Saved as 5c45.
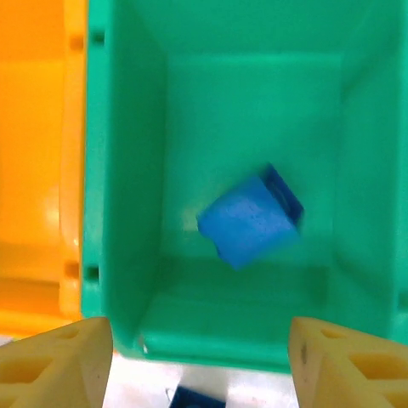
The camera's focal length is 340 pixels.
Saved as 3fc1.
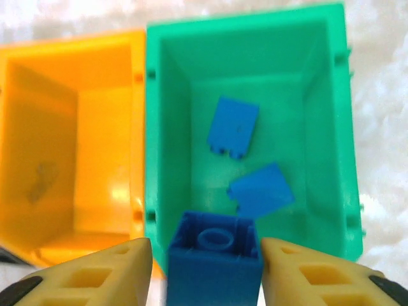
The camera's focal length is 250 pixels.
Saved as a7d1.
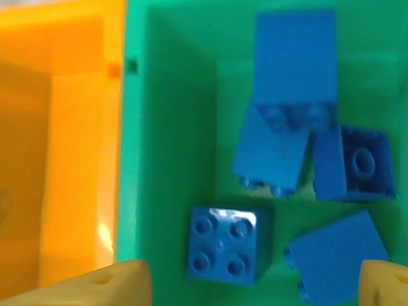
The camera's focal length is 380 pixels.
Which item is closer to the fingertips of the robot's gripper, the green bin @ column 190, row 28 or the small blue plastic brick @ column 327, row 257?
the small blue plastic brick

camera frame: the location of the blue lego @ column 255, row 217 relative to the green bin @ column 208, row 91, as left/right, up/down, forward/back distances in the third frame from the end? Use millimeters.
right by 20 millimeters; down by 72 millimeters; back by 39 millimeters

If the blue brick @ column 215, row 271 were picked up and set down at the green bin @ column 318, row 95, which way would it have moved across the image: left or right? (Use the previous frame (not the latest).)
right

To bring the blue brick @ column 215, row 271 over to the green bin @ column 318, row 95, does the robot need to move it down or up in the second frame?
up

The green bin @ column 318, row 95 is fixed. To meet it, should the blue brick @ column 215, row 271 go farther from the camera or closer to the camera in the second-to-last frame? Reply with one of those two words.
farther

